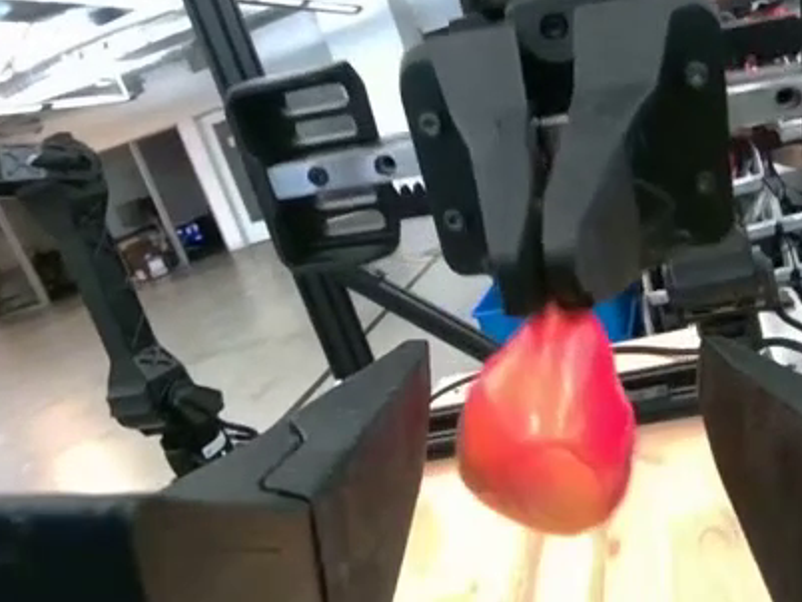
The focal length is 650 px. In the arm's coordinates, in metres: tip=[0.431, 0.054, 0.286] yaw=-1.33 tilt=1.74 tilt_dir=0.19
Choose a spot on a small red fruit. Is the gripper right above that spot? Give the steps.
Small red fruit: pixel (545, 431)
Going straight down, the gripper lands at: (561, 363)
Offset right in the image ≈ -0.004 m
Offset up in the image ≈ -0.029 m
Image right, in the arm's axes = (cos(yaw), sin(yaw)) = (cos(-1.33), sin(-1.33)) = (0.238, -0.971)
Image up, in the arm's axes = (-sin(yaw), cos(yaw)) = (0.971, 0.238)
Move = offset right × image right + offset up × image up = -0.004 × (0.238, -0.971) + (-0.029) × (0.971, 0.238) = (-0.029, -0.003) m
New position = tip + move = (0.431, 0.054) + (-0.029, -0.003) = (0.402, 0.051) m
Length of the move = √((-0.029)² + (-0.003)²) = 0.029 m
Lined up (within 0.02 m)? 0.029 ≥ 0.02, so no
